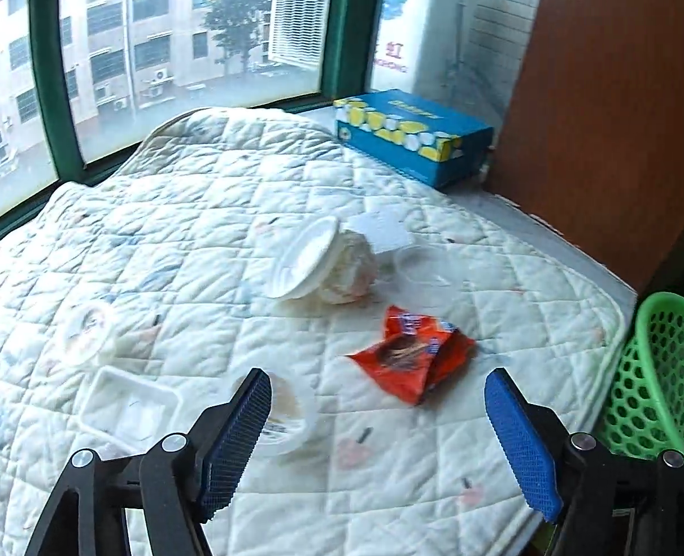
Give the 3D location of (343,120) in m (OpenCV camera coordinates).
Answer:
(-0.002, -0.266, 0.546)

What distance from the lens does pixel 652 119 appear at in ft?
0.841

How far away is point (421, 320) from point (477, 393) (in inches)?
3.18

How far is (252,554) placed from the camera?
17.1 cm

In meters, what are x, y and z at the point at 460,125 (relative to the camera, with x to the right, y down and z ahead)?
(0.179, -0.239, 0.482)

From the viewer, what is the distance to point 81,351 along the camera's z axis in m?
0.254

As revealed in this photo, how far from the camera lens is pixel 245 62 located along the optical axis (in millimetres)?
610

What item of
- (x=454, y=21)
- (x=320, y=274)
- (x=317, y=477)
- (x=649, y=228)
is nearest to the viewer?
(x=317, y=477)

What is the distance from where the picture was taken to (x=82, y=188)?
1.421 feet

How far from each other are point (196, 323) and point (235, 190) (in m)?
0.225

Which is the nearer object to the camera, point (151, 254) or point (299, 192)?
point (151, 254)

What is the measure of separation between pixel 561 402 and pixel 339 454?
0.656 ft

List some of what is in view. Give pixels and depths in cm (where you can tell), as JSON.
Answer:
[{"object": "round white plastic lid", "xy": [303, 257]}, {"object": "crumpled red snack wrapper", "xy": [413, 353], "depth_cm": 26.4}, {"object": "white rectangular tray", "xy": [128, 407], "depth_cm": 23.7}, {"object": "shallow round tub", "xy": [286, 416], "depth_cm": 23.3}, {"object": "small round lidded cup", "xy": [86, 331], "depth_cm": 26.1}]

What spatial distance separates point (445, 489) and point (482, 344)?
5.54 inches

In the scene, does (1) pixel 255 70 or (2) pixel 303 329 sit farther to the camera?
(1) pixel 255 70

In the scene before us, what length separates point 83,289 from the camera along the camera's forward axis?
0.320 m

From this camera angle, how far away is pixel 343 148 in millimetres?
568

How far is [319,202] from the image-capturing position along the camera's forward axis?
44.2 centimetres
